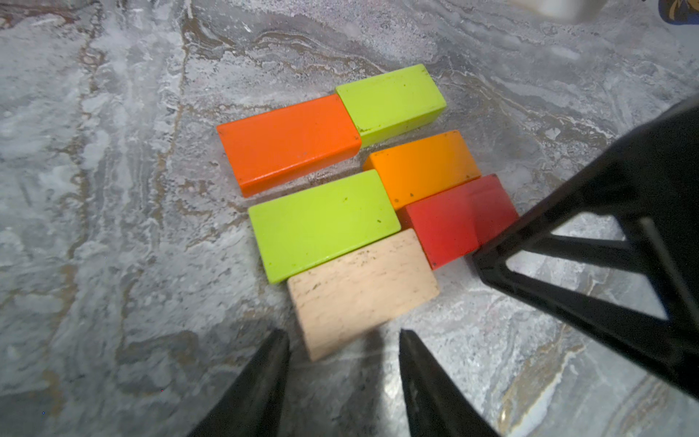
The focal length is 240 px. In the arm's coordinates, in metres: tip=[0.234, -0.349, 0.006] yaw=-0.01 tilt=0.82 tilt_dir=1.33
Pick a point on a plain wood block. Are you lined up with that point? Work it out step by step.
Plain wood block: pixel (362, 291)
Going straight down, the gripper lands at: (344, 344)
Offset right in the image ≈ 0.004 m
Offset up in the image ≈ 0.019 m
Image right, in the arm's axes = (cos(yaw), sin(yaw)) = (cos(-0.01), sin(-0.01)) = (1.000, -0.010)
Image up, in the arm's axes = (-sin(yaw), cos(yaw)) = (0.010, 1.000)
Move = offset right × image right + offset up × image up = 0.004 × (1.000, -0.010) + 0.019 × (0.010, 1.000) = (0.004, 0.019) m
Target = tip + move = (0.234, -0.349) + (0.004, 0.019) = (0.238, -0.330) m
Length of the move = √(0.004² + 0.019²) = 0.019 m
Lined up (within 0.02 m)? 0.019 < 0.02, so yes
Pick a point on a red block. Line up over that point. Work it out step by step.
Red block: pixel (454, 219)
Going straight down, the gripper lands at: (344, 344)
Offset right in the image ≈ 0.047 m
Offset up in the image ≈ 0.047 m
Image right, in the arm's axes = (cos(yaw), sin(yaw)) = (cos(-0.01), sin(-0.01)) = (1.000, -0.010)
Image up, in the arm's axes = (-sin(yaw), cos(yaw)) = (0.010, 1.000)
Move = offset right × image right + offset up × image up = 0.047 × (1.000, -0.010) + 0.047 × (0.010, 1.000) = (0.047, 0.047) m
Target = tip + move = (0.234, -0.349) + (0.047, 0.047) = (0.281, -0.302) m
Length of the move = √(0.047² + 0.047²) = 0.066 m
Lined up to begin with (within 0.02 m)? 0.066 ≥ 0.02, so no
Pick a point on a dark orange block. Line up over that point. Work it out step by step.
Dark orange block: pixel (287, 142)
Going straight down, the gripper lands at: (344, 344)
Offset right in the image ≈ -0.027 m
Offset up in the image ≈ 0.075 m
Image right, in the arm's axes = (cos(yaw), sin(yaw)) = (cos(-0.01), sin(-0.01)) = (1.000, -0.010)
Image up, in the arm's axes = (-sin(yaw), cos(yaw)) = (0.010, 1.000)
Move = offset right × image right + offset up × image up = -0.027 × (1.000, -0.010) + 0.075 × (0.010, 1.000) = (-0.026, 0.075) m
Target = tip + move = (0.234, -0.349) + (-0.026, 0.075) = (0.208, -0.274) m
Length of the move = √((-0.026)² + 0.075²) = 0.079 m
Lined up to begin with (within 0.02 m)? 0.079 ≥ 0.02, so no
